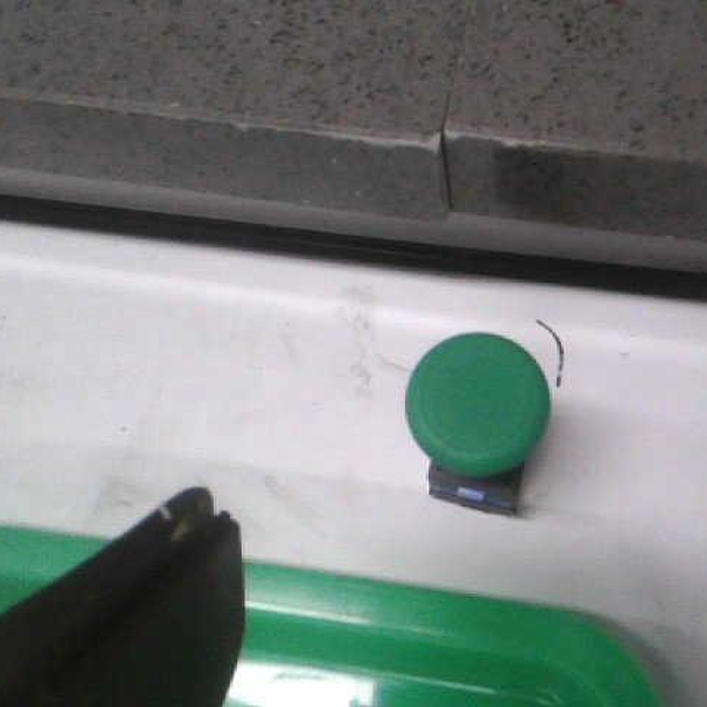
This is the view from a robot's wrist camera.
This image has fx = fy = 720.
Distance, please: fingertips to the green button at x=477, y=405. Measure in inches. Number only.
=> 2.8
